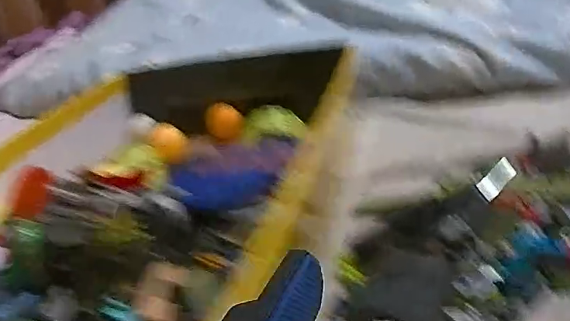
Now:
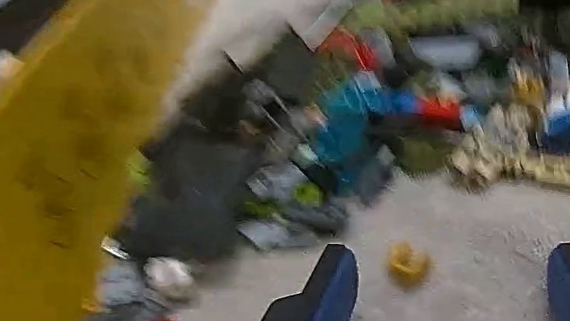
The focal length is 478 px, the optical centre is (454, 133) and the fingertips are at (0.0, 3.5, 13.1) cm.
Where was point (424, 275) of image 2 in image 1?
out of view
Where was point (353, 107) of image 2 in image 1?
[528, 247]
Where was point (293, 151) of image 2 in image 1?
[477, 267]
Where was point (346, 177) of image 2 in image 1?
[518, 288]
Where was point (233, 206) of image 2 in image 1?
[442, 297]
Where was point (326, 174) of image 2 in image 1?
[505, 285]
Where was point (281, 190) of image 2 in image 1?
[478, 291]
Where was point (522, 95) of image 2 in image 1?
out of view
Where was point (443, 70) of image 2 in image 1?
out of view
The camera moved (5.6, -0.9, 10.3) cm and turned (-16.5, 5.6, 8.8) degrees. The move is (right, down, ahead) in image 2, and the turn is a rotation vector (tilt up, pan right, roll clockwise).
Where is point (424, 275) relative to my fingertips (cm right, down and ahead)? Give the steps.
In image 1: out of view, so can't triangulate
Depth: about 13.9 cm
Right of the camera: about -0.9 cm
Down from the camera: about 4.3 cm
Offset = (right, down, depth) - fingertips = (-0.9, 4.3, 13.9) - (0.0, 3.5, 13.1) = (-0.9, 0.8, 0.8) cm
Between the fingers? maybe
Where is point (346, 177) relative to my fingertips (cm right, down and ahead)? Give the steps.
In image 1: (518, 288)
Lens distortion: small
With the camera's turn undone = (518, 288) rotated by (16.5, -5.6, -8.8) degrees = (480, 138)
Shift in x = 480 - 346 = 134 px
Pixels from centre = 480 - 454 = 26 px
Depth = (focal length * move right - pixels from centre * move ahead) / shift = (478 * 5.6 - 26 * 10.3) / 134 = (2676.8 - 267.8) / 134 = 2409 / 134 = 18.0 cm
Right of the camera = (x - centre x) * depth / focal length = (346 - 454) * 18.0 / 478 = -4.1 cm
Down from the camera = (y - centre y) * depth / focal length = (177 - 133) * 18.0 / 478 = 1.7 cm
Offset = (right, down, depth) - fingertips = (-4.1, 1.7, 18.0) - (0.0, 3.5, 13.1) = (-4.1, -1.8, 4.9) cm
Between the fingers? no
